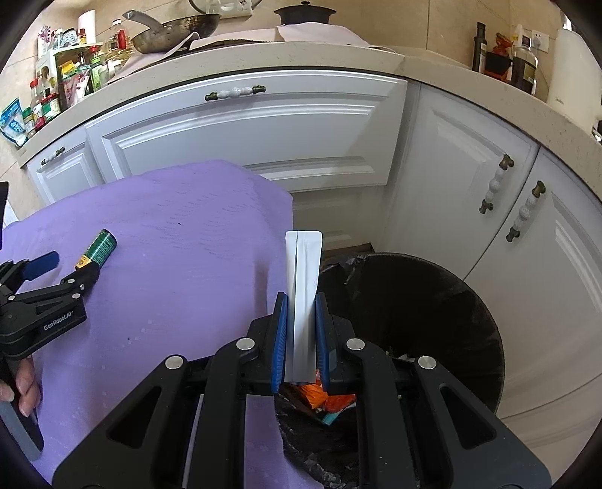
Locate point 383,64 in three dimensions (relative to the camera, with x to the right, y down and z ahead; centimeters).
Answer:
(19.1, -41.8, 40.0)

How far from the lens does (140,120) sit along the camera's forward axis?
356 mm

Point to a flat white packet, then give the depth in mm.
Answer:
[302, 286], 128 mm

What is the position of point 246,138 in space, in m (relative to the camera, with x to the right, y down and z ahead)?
(-0.121, -0.229, 0.461)

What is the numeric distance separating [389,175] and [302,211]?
0.286m

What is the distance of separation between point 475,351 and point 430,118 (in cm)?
47.8

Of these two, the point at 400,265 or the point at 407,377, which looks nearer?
the point at 407,377

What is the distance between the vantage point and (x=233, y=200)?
23.4cm

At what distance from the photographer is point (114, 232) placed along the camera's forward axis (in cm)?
19.5

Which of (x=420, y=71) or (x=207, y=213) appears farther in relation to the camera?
(x=420, y=71)

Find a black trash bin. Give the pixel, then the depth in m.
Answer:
(452, 320), 0.252 m

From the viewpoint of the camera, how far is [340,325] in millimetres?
92

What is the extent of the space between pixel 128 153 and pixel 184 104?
18.3cm

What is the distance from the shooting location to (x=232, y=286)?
0.156m

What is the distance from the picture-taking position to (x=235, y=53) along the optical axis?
341 millimetres

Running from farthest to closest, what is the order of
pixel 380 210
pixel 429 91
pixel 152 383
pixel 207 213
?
1. pixel 380 210
2. pixel 429 91
3. pixel 207 213
4. pixel 152 383

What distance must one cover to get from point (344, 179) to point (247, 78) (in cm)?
35.4

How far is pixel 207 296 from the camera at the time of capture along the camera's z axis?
5.86 inches

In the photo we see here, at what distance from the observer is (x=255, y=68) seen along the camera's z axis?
1.233 feet
